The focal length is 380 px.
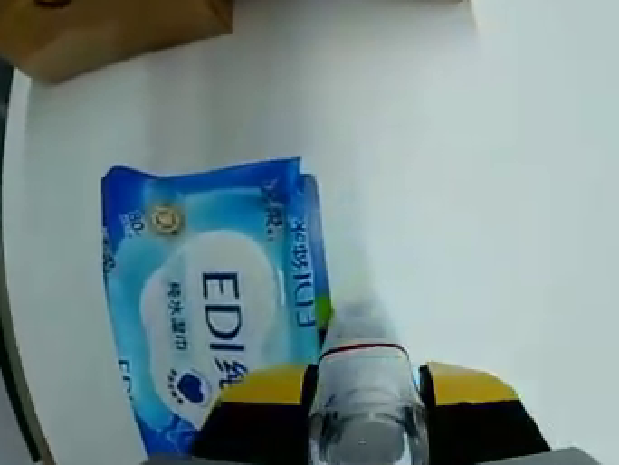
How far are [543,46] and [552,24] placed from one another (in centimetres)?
2.1

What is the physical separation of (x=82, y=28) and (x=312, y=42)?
0.138 metres

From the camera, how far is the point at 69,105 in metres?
0.227

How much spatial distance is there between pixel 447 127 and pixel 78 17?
21.5 cm

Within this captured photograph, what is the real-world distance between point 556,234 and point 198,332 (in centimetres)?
19.4

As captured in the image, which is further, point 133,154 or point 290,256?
point 133,154

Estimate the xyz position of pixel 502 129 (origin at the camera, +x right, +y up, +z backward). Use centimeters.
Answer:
(10.5, 5.6, -18.4)

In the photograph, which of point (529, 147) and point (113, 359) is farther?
point (113, 359)

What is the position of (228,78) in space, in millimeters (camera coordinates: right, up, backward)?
(-49, 88, -207)

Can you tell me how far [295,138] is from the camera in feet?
0.660

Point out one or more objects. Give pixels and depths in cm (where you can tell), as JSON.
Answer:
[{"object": "white table", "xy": [547, 170], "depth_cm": 18.1}, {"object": "small clear bottle", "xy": [366, 442]}]

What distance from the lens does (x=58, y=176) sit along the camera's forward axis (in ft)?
0.748

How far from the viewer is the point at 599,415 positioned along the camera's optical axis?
0.174 m

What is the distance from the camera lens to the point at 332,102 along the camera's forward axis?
0.198 meters

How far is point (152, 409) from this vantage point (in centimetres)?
17.9

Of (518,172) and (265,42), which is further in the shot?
(265,42)

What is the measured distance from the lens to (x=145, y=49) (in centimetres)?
21.0

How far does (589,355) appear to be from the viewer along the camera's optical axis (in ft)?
0.578
